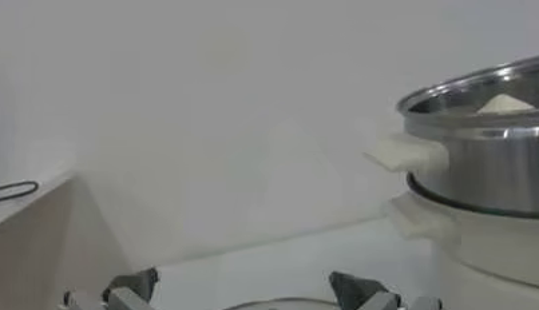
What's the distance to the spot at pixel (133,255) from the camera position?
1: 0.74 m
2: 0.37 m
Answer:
1: 0.74 m
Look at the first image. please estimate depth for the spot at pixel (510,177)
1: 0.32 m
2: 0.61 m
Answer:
1: 0.32 m
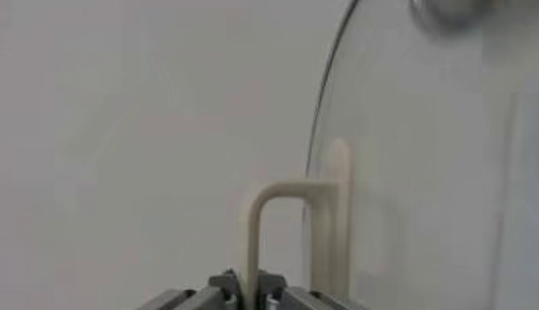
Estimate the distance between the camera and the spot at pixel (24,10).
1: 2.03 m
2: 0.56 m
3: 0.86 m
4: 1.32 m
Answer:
2: 0.56 m
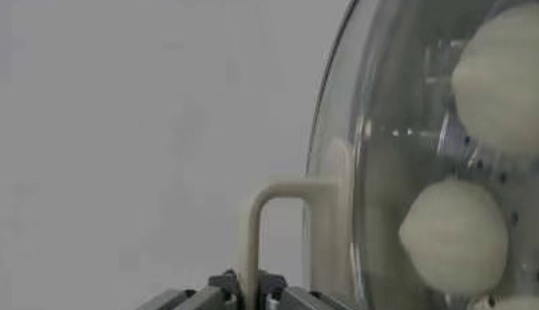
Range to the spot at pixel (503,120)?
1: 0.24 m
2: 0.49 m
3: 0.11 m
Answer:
1: 0.24 m
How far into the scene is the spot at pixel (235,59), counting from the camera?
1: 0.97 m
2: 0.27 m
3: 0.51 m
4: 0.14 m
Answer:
3: 0.51 m
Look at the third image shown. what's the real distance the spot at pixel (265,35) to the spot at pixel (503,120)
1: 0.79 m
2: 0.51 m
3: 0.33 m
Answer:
3: 0.33 m
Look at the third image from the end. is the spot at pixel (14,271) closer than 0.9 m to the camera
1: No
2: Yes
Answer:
2: Yes
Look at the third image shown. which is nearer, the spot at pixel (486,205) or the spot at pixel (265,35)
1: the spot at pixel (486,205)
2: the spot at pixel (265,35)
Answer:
1: the spot at pixel (486,205)
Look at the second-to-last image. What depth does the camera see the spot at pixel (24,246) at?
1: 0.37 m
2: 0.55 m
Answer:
2: 0.55 m
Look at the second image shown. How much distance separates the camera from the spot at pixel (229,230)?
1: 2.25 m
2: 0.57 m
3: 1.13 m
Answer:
2: 0.57 m
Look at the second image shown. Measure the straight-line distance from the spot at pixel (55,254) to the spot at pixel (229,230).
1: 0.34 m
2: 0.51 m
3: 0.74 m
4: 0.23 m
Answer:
4: 0.23 m
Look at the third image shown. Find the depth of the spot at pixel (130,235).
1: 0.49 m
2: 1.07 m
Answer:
1: 0.49 m
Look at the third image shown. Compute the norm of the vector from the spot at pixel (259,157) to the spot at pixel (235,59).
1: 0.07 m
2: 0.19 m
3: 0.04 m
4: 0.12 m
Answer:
4: 0.12 m
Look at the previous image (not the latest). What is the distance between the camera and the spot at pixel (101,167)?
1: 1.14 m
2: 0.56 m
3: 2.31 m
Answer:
2: 0.56 m
